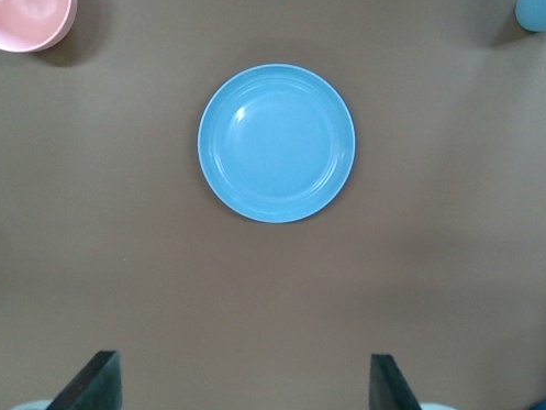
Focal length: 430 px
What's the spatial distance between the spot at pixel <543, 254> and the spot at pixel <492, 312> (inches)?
4.2 inches.
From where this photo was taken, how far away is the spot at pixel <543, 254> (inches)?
22.7 inches.
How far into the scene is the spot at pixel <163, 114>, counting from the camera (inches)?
22.0 inches.
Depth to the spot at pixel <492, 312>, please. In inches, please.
23.3 inches.
